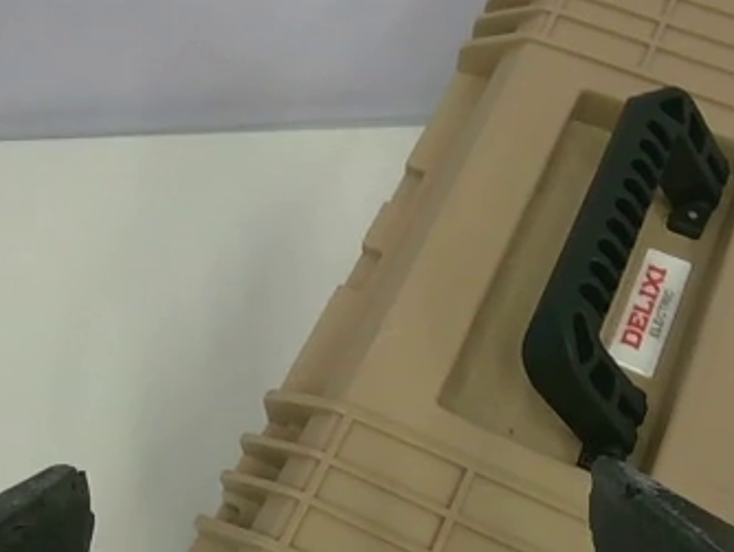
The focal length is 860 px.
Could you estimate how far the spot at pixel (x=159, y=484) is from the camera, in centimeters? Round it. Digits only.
50
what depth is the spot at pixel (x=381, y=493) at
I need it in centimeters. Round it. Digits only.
29
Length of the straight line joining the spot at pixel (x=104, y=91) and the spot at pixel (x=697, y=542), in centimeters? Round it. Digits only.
60
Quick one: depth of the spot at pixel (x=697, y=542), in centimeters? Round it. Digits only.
10
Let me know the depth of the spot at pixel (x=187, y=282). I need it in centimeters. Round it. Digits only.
58
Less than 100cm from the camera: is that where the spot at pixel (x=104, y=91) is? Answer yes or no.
yes
